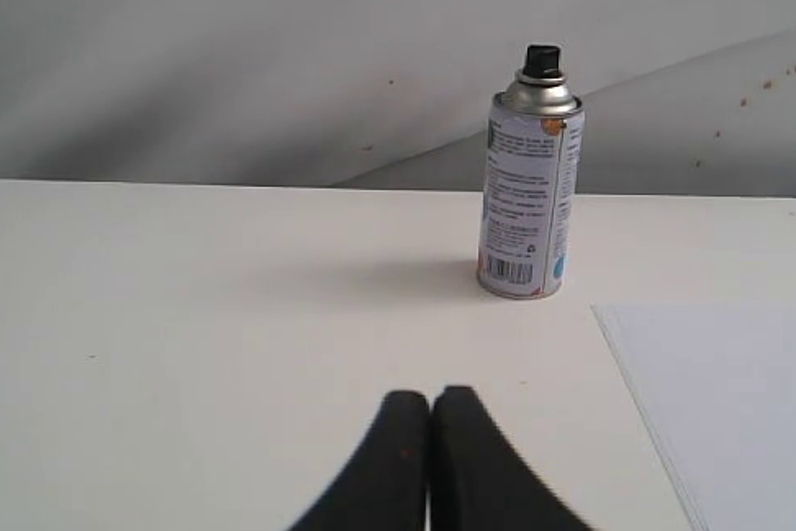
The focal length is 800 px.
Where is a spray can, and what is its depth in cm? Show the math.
Position in the image: (528, 202)
Opposite edges: (516, 299), (544, 45)
Apparent size = sqrt((544 - 516)**2 + (299 - 45)**2) = 256 px
True size ~ 16.6 cm
Depth = focal length * true size / apparent size = 800 * 16.6 / 256 = 51.9 cm
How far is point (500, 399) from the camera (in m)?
0.455
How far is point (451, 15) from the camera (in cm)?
70.7
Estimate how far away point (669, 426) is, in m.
0.439
